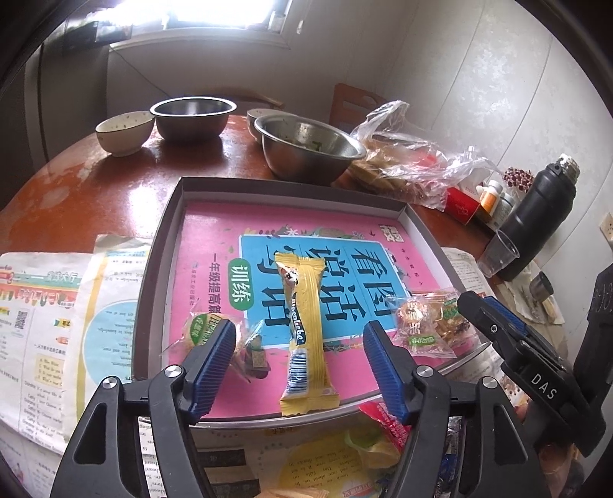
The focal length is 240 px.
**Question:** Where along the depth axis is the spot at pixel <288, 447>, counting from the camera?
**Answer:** approximately 12.4 centimetres

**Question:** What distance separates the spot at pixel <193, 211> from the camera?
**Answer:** approximately 22.5 centimetres

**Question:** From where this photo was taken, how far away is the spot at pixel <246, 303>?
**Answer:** approximately 17.9 centimetres

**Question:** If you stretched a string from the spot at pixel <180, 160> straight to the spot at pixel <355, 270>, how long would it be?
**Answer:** approximately 30.6 centimetres

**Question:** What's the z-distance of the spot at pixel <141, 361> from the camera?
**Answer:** approximately 10.6 centimetres

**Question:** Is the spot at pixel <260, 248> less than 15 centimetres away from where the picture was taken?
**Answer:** no

